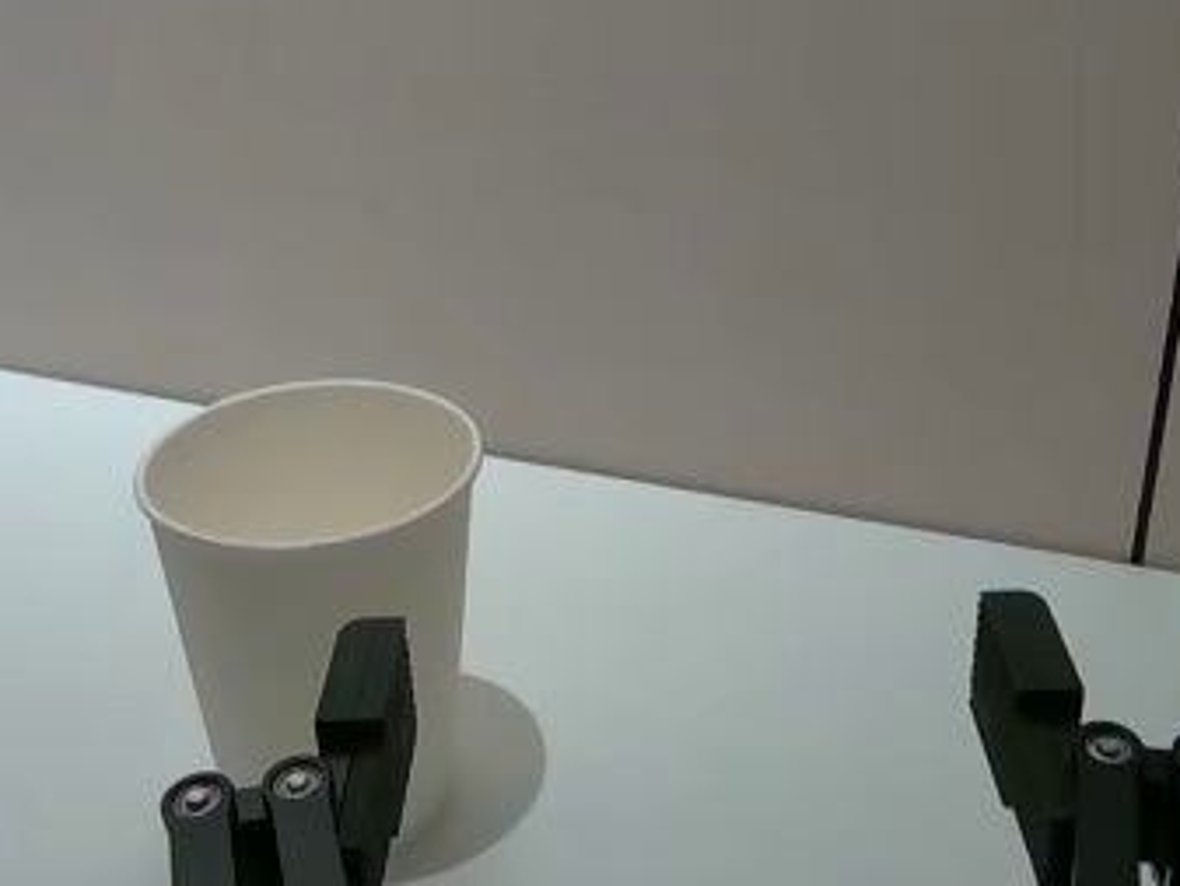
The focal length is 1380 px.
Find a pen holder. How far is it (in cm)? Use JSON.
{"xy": [316, 576], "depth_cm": 32.9}
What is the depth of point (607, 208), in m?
0.541
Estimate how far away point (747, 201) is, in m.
0.524
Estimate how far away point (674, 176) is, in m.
0.529
